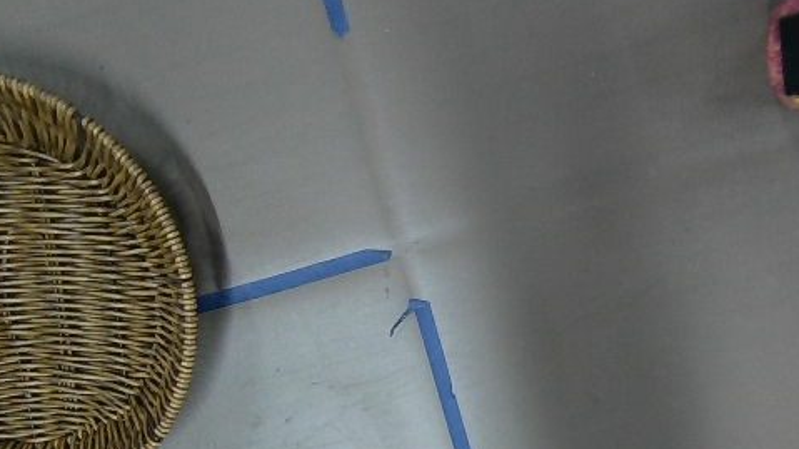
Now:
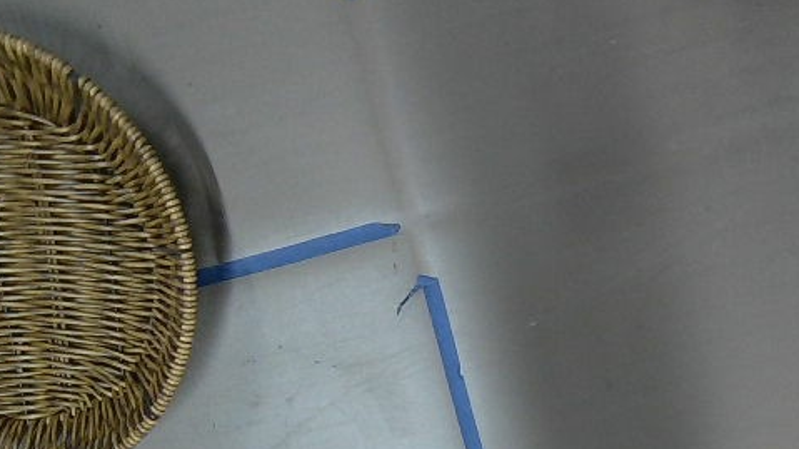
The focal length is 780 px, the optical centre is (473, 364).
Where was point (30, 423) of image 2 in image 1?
[39, 446]
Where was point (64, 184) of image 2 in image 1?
[69, 217]
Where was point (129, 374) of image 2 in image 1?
[133, 398]
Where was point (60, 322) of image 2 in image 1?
[67, 349]
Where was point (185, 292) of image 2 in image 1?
[186, 319]
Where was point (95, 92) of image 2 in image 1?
[98, 131]
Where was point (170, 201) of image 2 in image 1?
[171, 232]
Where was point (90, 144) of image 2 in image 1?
[94, 179]
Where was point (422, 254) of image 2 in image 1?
[413, 279]
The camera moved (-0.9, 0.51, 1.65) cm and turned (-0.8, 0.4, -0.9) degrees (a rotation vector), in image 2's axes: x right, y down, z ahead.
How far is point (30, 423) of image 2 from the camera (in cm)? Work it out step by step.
In image 1: (39, 446)
Lens distortion: small
Corrected for the turn = (39, 446) rotated by (0.8, -0.4, 0.9) degrees = (31, 428)
Disparity in y = 428 - 423 = 5 px, too small to triangulate
Depth ≈ 46.6 cm
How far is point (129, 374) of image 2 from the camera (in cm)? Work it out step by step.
In image 1: (133, 398)
Lens distortion: small
Corrected for the turn = (133, 398) rotated by (0.8, -0.4, 0.9) degrees = (126, 382)
Disparity in y = 382 - 374 = 8 px, too small to triangulate
Depth ≈ 45.5 cm
